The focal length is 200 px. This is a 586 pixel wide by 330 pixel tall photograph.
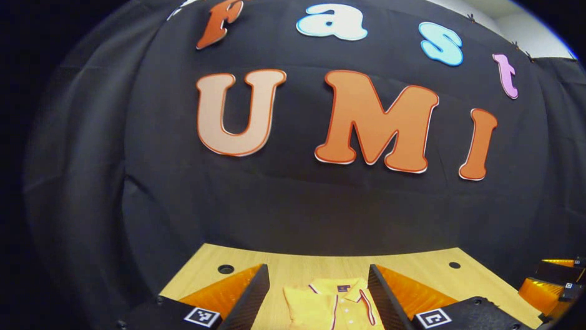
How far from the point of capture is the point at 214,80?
586mm

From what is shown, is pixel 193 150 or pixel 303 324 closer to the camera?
pixel 303 324

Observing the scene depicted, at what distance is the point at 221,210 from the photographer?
2.193 feet

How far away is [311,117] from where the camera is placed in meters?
0.572

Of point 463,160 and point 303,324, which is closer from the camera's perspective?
point 303,324

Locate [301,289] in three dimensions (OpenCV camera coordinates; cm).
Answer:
(1.1, 41.0, 47.7)

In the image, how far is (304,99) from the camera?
0.566 m

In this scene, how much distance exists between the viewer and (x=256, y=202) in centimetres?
64.4

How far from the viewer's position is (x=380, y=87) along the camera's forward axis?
1.748ft

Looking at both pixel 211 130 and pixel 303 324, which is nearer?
pixel 303 324

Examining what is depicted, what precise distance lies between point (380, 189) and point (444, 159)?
0.877 ft

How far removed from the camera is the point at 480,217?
21.71 inches

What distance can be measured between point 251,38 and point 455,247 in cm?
126.4

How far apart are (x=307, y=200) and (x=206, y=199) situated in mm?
359

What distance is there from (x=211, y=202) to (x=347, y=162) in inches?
19.23

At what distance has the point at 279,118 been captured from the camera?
58.3 cm

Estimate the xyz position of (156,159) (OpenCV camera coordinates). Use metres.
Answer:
(-0.517, -0.037, 0.624)

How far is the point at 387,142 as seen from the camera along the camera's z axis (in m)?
0.552

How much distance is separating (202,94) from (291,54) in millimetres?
325

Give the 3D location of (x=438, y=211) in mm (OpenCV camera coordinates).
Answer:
(537, 187, 579)

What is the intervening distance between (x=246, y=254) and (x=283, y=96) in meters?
0.632
